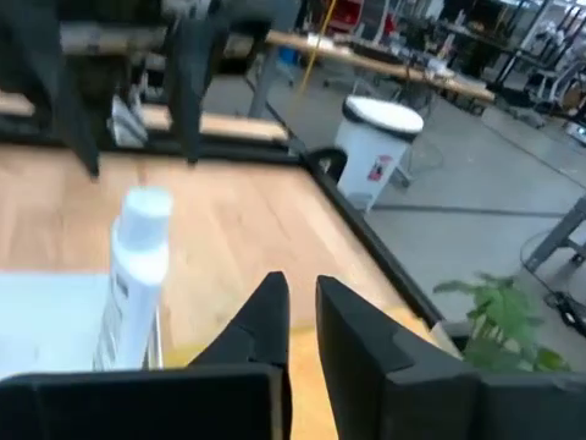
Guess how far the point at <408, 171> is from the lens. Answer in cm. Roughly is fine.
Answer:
Depth: 331cm.
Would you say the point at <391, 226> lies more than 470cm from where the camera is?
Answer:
no
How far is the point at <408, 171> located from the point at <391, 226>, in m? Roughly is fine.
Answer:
My estimate is 0.99m.
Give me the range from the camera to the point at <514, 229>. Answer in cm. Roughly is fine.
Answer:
The camera is 303cm from the point at <514, 229>.
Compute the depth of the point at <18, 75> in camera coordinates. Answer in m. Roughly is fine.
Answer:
Approximately 0.18m.
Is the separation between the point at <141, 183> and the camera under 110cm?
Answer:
yes
